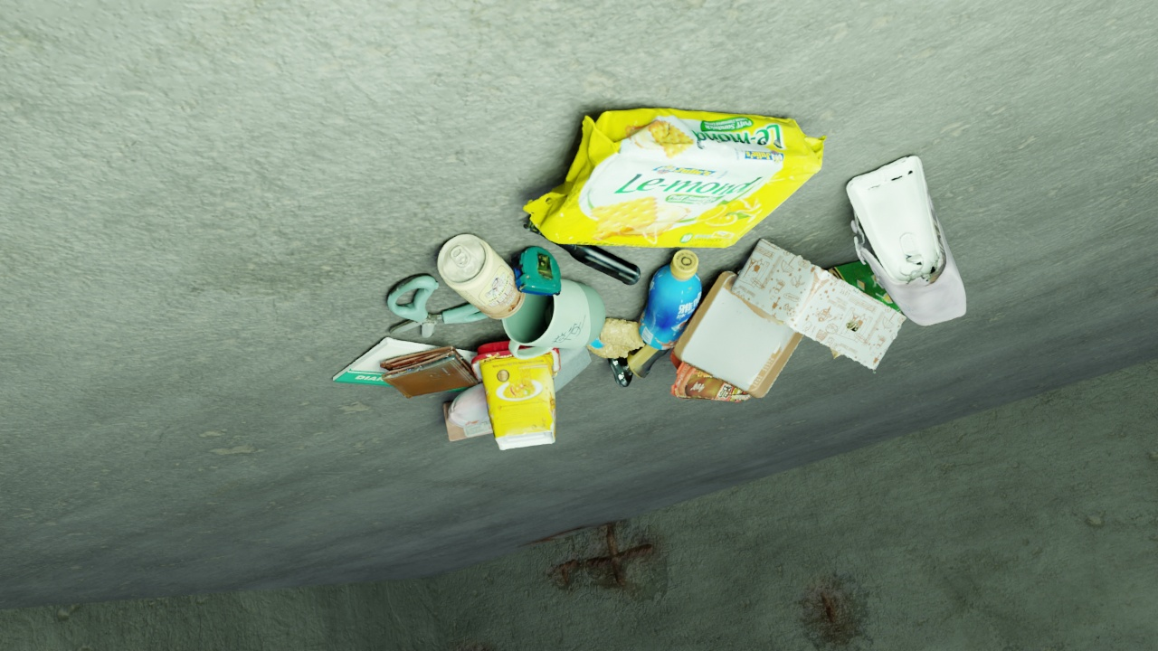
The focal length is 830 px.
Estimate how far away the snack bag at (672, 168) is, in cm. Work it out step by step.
Edges: (524, 208), (822, 138)
Real size ≈ 28.2 cm
Size in pixels = sqrt((822 - 524)^2 + (208 - 138)^2) = 306 px
Depth = focal length * real size / size in pixels = 830 * 28.2 / 306 = 76.5 cm
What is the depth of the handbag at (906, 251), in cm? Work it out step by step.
Edges: (877, 168), (931, 325)
Real size ≈ 19.3 cm
Size in pixels = sqrt((931 - 877)^2 + (325 - 168)^2) = 166 px
Depth = focal length * real size / size in pixels = 830 * 19.3 / 166 = 96.5 cm
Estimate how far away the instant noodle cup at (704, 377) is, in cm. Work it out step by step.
Edges: (715, 283), (733, 400)
Real size ≈ 17.0 cm
Size in pixels = sqrt((733 - 715)^2 + (400 - 283)^2) = 118 px
Depth = focal length * real size / size in pixels = 830 * 17.0 / 118 = 119.6 cm
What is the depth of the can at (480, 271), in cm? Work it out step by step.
Edges: (445, 242), (515, 312)
Real size ≈ 10.5 cm
Size in pixels = sqrt((515 - 445)^2 + (312 - 242)^2) = 99 px
Depth = focal length * real size / size in pixels = 830 * 10.5 / 99 = 88.0 cm
